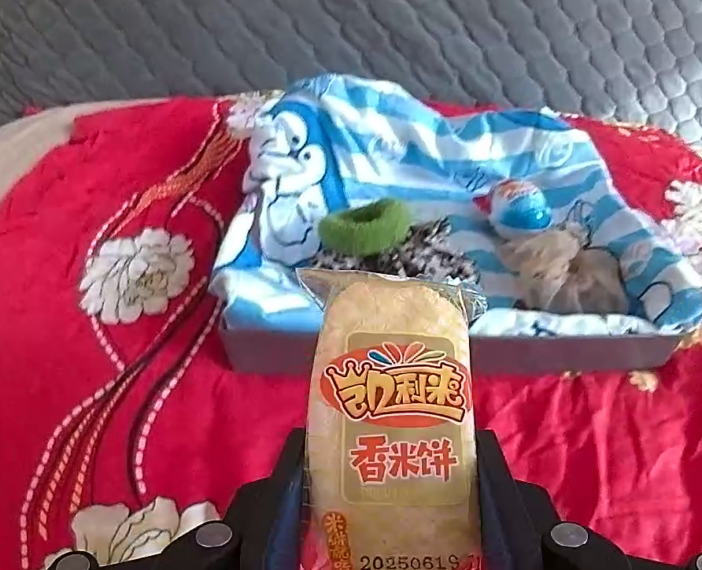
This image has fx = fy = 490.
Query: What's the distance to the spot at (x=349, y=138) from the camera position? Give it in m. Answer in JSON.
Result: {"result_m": 0.404}
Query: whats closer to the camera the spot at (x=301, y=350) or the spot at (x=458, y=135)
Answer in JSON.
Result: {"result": "spot at (x=301, y=350)"}
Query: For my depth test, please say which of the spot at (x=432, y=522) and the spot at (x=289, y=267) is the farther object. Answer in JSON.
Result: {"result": "spot at (x=289, y=267)"}
